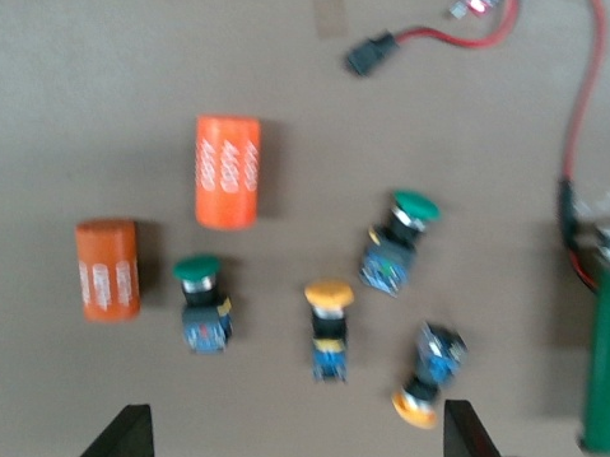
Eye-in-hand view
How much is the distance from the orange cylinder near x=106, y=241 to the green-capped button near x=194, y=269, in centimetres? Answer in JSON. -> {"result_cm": 7.1}
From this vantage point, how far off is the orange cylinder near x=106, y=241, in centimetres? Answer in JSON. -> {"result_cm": 38.9}
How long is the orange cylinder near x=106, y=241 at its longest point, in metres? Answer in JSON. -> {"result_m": 0.084}
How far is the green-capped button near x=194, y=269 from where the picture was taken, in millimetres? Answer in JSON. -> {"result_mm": 406}
